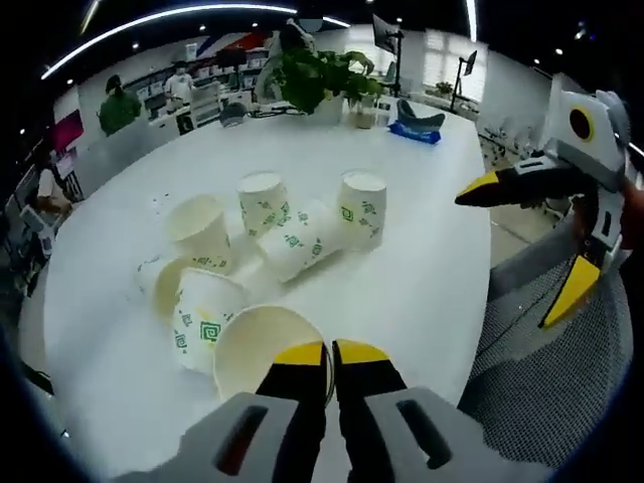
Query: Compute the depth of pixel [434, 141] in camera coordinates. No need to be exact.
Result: 23 inches.
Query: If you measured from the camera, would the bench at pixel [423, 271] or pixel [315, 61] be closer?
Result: The bench at pixel [423, 271].
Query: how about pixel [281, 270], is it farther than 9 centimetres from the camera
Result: Yes.
